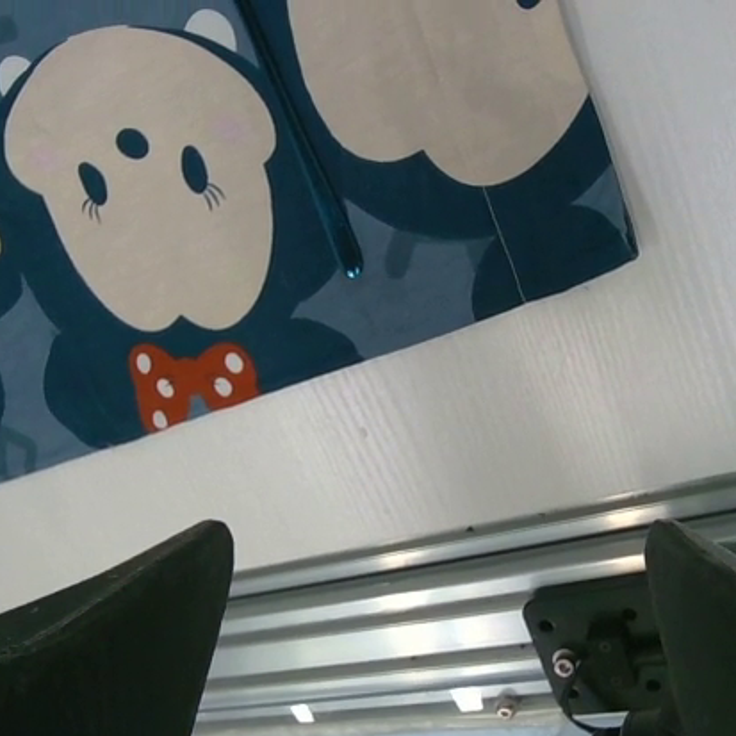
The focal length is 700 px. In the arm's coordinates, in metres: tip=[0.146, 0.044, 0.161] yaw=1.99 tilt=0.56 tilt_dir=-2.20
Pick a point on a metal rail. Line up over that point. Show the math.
Metal rail: pixel (419, 588)
Where the gripper would land: (553, 348)
Offset right in the image: about -0.059 m
Offset up in the image: about -0.132 m
Image right, in the arm's axes = (cos(yaw), sin(yaw)) = (cos(1.99), sin(1.99)) = (-0.407, 0.913)
Image up, in the arm's axes = (-sin(yaw), cos(yaw)) = (-0.913, -0.407)
Move = offset right * image right + offset up * image up = -0.059 * (-0.407, 0.913) + (-0.132) * (-0.913, -0.407) = (0.145, 0.000) m
New position = tip + move = (0.146, 0.044) + (0.145, 0.000) = (0.291, 0.044) m
Distance to move = sqrt(0.145^2 + 0.000^2) = 0.145 m
Lined up to begin with (within 0.02 m)? 0.145 >= 0.02, so no
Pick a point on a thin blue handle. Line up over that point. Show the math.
Thin blue handle: pixel (312, 161)
Where the gripper would land: (553, 348)
Offset right in the image: about -0.101 m
Offset up in the image: about 0.069 m
Image right, in the arm's axes = (cos(yaw), sin(yaw)) = (cos(1.99), sin(1.99)) = (-0.407, 0.913)
Image up, in the arm's axes = (-sin(yaw), cos(yaw)) = (-0.913, -0.407)
Move = offset right * image right + offset up * image up = -0.101 * (-0.407, 0.913) + 0.069 * (-0.913, -0.407) = (-0.022, -0.120) m
New position = tip + move = (0.146, 0.044) + (-0.022, -0.120) = (0.124, -0.076) m
Distance to move = sqrt((-0.022)^2 + (-0.120)^2) = 0.122 m
Lined up to begin with (within 0.02 m)? 0.122 >= 0.02, so no
